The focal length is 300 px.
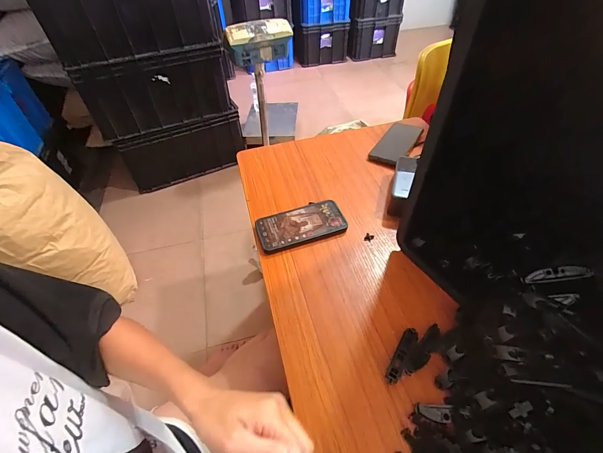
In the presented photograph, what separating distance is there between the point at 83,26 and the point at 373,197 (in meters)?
1.259

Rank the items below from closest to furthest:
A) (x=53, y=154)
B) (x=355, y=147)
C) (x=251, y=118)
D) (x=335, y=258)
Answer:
(x=335, y=258)
(x=355, y=147)
(x=53, y=154)
(x=251, y=118)

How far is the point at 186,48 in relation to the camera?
1.284m

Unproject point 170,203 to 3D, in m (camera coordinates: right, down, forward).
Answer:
(-0.689, -0.119, 1.586)

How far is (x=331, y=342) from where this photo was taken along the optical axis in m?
0.424

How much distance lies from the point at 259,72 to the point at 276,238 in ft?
3.589

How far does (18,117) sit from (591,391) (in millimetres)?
2038

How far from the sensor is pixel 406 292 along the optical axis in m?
0.482

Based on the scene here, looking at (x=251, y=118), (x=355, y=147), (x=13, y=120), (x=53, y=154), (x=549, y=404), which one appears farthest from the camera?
(x=251, y=118)

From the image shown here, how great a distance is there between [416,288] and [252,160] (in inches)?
18.25

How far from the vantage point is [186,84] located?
1394 millimetres

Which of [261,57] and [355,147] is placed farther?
[261,57]

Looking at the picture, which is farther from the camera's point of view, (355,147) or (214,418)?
(355,147)

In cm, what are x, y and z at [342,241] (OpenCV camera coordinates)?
(7.4, 2.7, 54.8)

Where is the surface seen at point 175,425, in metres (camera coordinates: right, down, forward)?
(-0.214, 0.338, 0.515)

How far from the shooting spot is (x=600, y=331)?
0.377 m

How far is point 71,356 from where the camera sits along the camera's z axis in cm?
30.4

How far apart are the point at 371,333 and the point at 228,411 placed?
0.242 m

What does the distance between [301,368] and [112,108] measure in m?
1.407

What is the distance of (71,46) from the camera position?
1.137 m

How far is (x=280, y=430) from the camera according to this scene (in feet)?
0.787

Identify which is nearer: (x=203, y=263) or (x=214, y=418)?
(x=214, y=418)

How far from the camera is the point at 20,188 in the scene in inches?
33.68
